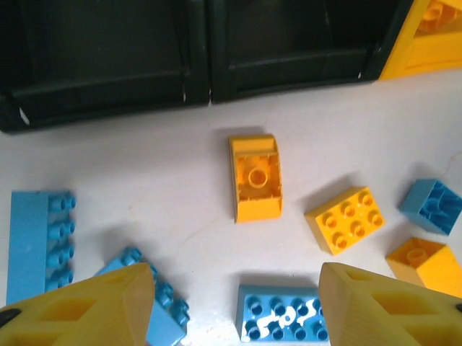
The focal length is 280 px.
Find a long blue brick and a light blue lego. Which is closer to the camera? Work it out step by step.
Long blue brick: pixel (167, 329), depth ≈ 16.8 cm
Light blue lego: pixel (430, 205), depth ≈ 22.4 cm
Compare the depths: 16.8 < 22.4
Closer to the camera: long blue brick
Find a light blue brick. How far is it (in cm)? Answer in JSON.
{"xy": [275, 313], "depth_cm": 18.8}
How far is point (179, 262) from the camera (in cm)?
20.1
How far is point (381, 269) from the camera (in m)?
0.227
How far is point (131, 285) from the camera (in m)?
0.076
